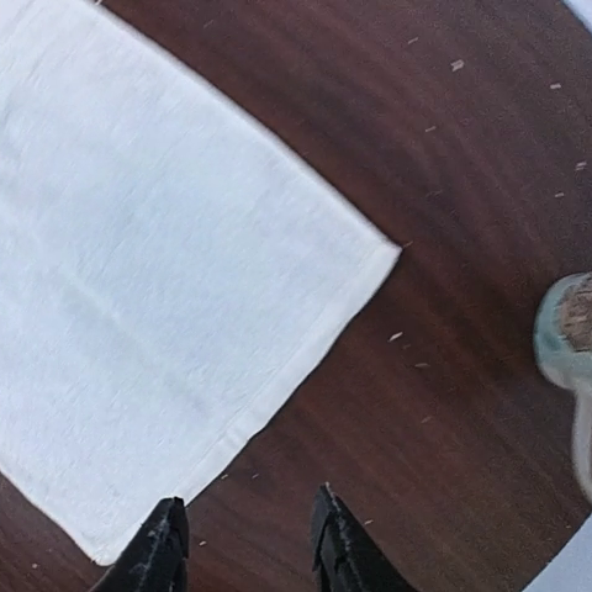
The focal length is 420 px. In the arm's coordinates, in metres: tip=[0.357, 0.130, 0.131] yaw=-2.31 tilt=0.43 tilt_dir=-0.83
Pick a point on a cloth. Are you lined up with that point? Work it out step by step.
Cloth: pixel (96, 259)
Going straight down, the gripper lands at: (240, 404)
Offset right in the image ≈ -0.072 m
Offset up in the image ≈ 0.076 m
Image right, in the arm's axes = (cos(yaw), sin(yaw)) = (cos(-2.31), sin(-2.31)) = (-0.674, -0.739)
Image up, in the arm's axes = (-sin(yaw), cos(yaw)) = (0.739, -0.674)
Move = offset right * image right + offset up * image up = -0.072 * (-0.674, -0.739) + 0.076 * (0.739, -0.674) = (0.105, 0.002) m
Goal = tip + move = (0.357, 0.130) + (0.105, 0.002) = (0.462, 0.132) m
Length of the move = sqrt(0.105^2 + 0.002^2) = 0.105 m
Lined up (within 0.02 m)? 0.105 >= 0.02, so no
